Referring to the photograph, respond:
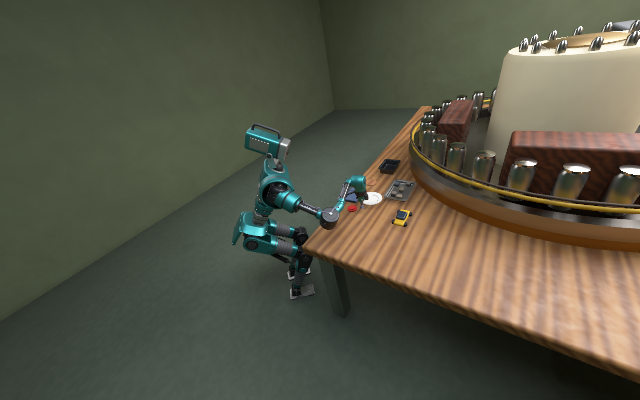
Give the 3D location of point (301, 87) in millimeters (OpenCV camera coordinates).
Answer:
(-395, -2400, 4993)

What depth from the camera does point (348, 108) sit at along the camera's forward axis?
595.3 centimetres

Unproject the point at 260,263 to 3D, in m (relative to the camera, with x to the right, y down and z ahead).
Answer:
(-0.559, 0.596, 2.199)

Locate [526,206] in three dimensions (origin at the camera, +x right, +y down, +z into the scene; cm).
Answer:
(90.9, 2.9, 103.0)

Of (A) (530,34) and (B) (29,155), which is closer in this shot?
(B) (29,155)

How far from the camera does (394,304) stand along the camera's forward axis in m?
1.649

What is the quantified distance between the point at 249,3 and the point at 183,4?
113.3cm

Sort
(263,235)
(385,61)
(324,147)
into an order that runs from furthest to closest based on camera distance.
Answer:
(385,61) > (324,147) > (263,235)

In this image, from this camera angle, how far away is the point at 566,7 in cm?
329.3

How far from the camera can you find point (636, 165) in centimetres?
85.2

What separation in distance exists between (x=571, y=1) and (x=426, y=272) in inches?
191.08

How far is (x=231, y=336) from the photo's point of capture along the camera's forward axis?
1.675 meters

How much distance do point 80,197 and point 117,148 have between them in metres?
0.635

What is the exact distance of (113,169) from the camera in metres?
2.674

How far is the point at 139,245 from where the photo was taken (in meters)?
2.788

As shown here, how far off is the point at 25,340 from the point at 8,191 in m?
1.304

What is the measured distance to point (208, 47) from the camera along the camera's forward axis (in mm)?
3280

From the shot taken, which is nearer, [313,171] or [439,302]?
[439,302]

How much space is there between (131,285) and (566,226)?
10.491 feet

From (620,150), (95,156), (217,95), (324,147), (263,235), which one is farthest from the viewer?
(324,147)

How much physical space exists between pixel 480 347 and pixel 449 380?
0.277 metres

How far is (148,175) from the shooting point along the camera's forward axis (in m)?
2.970
